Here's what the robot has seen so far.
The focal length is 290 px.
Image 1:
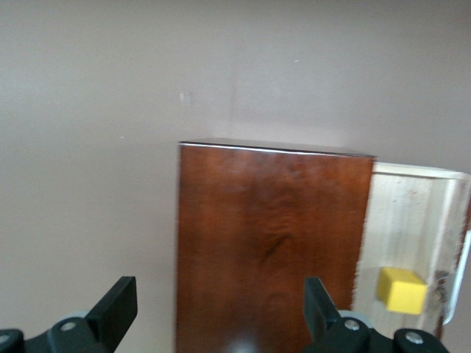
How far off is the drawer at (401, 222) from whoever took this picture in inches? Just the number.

18.8

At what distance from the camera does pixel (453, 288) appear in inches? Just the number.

17.1

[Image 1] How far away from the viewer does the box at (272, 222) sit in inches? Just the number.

15.3

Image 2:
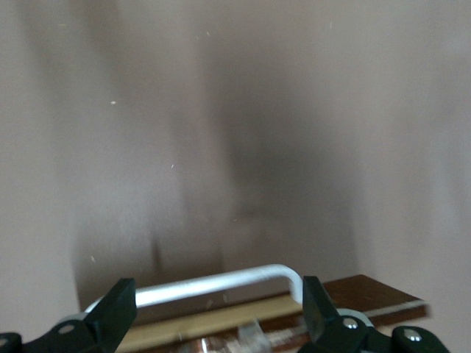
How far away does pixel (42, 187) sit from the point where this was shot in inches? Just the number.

13.1

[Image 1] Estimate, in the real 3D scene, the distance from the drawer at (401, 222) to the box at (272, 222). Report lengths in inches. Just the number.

9.7

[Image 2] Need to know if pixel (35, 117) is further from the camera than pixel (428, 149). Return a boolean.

False

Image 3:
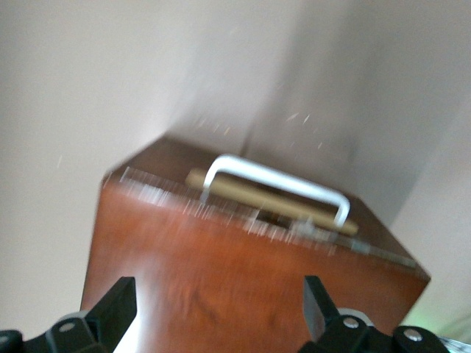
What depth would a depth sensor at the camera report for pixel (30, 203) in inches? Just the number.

19.9

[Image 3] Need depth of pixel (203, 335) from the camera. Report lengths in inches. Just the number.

12.6

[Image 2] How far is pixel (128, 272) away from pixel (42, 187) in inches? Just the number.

5.6

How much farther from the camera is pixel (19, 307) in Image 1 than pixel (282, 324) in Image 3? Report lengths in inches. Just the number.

16.4

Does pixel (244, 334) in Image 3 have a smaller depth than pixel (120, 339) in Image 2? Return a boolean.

False

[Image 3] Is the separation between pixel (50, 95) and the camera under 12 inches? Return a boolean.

False

